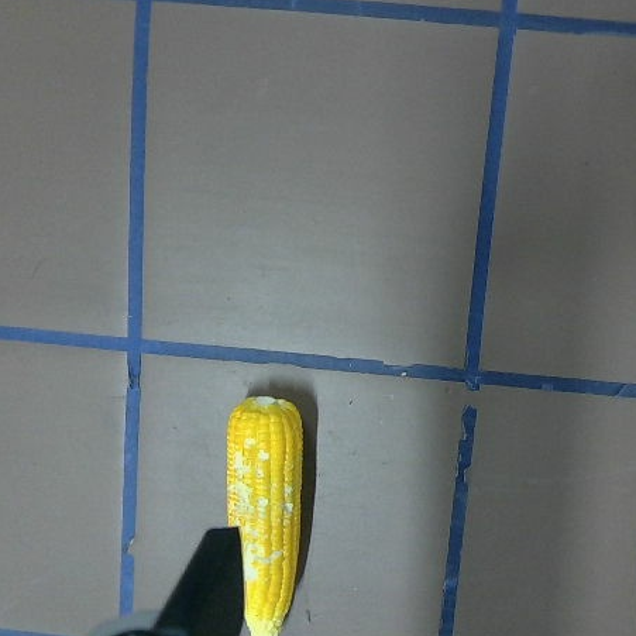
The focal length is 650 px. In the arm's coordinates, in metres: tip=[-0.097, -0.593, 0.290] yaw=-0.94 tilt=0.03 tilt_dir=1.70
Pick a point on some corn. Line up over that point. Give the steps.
Corn: at (264, 468)
Going straight down, the gripper lands at: (419, 346)
Error right in the picture ≈ -0.101 m
Error up in the picture ≈ -0.071 m
Picture right, in the arm's axes = (cos(yaw), sin(yaw)) = (cos(-0.94), sin(-0.94)) = (0.590, -0.808)
Picture up, in the arm's axes = (-sin(yaw), cos(yaw)) = (0.808, 0.590)
Move = error right × picture right + error up × picture up = -0.101 × (0.590, -0.808) + (-0.071) × (0.808, 0.590) = (-0.117, 0.040) m
Goal = tip + move = (-0.097, -0.593) + (-0.117, 0.040) = (-0.214, -0.553) m
Distance to move = √((-0.117)² + 0.040²) = 0.124 m
Already lined up (within 0.02 m)? 0.124 ≥ 0.02, so no
